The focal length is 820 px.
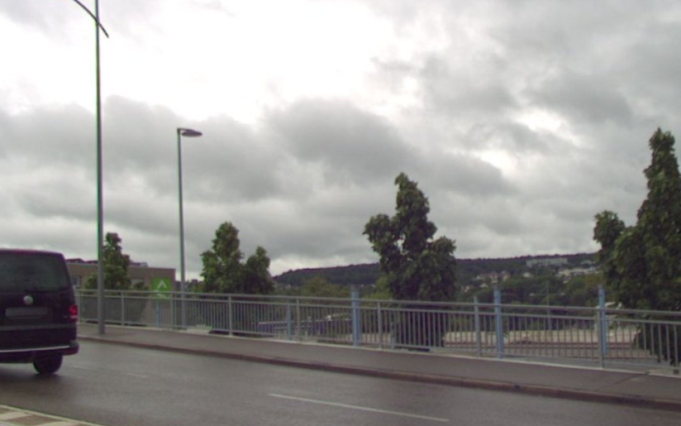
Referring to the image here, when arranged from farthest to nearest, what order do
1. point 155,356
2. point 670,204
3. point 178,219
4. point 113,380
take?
point 178,219 → point 155,356 → point 670,204 → point 113,380

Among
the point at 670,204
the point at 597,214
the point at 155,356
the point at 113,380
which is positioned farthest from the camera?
the point at 155,356

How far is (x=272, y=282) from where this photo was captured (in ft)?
74.8

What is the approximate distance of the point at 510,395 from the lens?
11.7 m

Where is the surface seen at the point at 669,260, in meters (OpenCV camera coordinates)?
(5.46, 0.77, 13.42)

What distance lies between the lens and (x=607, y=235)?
48.1 feet

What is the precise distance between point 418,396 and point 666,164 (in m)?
6.28

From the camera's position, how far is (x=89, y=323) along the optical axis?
39.5 feet

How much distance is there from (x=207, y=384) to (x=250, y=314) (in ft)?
31.3

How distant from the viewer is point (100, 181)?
71.4 feet

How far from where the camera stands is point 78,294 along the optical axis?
12.0m

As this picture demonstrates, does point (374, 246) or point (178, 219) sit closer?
point (374, 246)

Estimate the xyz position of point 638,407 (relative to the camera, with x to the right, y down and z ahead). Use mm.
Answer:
(3991, 2518, 10730)

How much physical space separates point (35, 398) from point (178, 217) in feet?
46.6

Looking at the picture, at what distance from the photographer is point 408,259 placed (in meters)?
17.9

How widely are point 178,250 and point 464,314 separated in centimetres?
1159

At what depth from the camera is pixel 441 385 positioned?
12853 mm

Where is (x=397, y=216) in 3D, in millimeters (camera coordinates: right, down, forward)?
(1261, 85, 17785)

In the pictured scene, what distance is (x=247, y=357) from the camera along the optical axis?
16313 mm

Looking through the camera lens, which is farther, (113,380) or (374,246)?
(374,246)

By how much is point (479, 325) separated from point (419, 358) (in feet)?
4.23

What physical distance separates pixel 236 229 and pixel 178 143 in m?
3.96

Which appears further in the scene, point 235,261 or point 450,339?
point 235,261
